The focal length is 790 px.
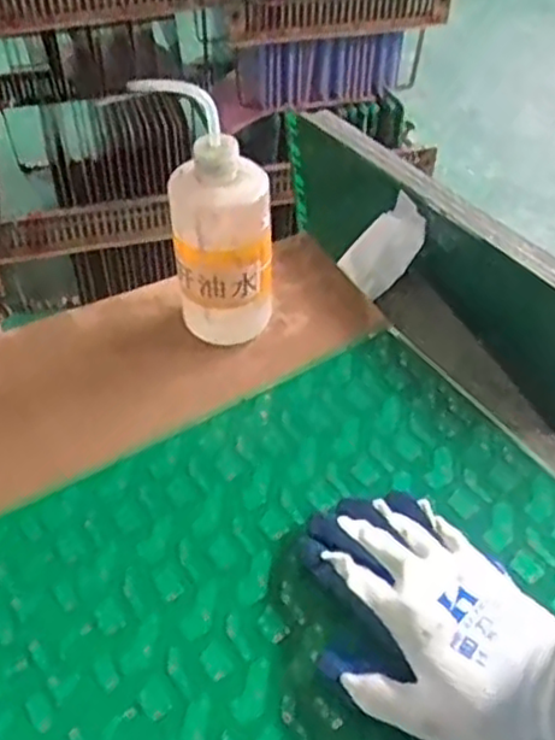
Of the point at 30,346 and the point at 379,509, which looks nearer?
the point at 379,509

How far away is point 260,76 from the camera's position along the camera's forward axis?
143.3 centimetres

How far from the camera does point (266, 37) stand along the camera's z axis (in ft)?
4.485

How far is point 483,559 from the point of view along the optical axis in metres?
0.469

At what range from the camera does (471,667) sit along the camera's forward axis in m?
0.409

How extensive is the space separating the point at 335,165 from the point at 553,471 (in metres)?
0.383

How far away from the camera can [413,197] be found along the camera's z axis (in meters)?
0.692

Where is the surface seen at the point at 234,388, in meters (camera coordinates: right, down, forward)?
(-0.034, 0.014, 0.627)

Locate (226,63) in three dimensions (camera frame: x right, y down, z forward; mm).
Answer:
(-94, -567, 1435)

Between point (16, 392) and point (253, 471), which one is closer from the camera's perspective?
point (253, 471)

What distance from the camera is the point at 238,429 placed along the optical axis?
1.897 ft

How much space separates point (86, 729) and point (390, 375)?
324mm

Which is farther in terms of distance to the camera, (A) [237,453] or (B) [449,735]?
(A) [237,453]

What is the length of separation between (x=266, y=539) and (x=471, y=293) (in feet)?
0.977

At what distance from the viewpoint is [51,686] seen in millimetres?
445

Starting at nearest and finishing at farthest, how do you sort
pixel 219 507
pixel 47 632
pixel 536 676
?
pixel 536 676 → pixel 47 632 → pixel 219 507

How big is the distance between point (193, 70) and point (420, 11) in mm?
430

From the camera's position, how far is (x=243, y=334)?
0.646 m

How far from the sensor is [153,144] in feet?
4.429

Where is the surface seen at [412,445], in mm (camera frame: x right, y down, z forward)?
(97, 54, 571)

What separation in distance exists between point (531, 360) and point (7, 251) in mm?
1031

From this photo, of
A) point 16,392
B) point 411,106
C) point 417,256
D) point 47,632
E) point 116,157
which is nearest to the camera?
point 47,632

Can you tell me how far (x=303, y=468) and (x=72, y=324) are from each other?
24.0cm
